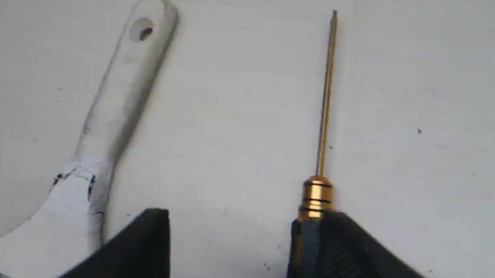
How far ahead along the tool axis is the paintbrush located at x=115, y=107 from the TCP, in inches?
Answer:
4.4 in ahead.
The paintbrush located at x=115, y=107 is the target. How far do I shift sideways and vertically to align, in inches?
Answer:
It needs 2.6 in to the left and 0.3 in up.
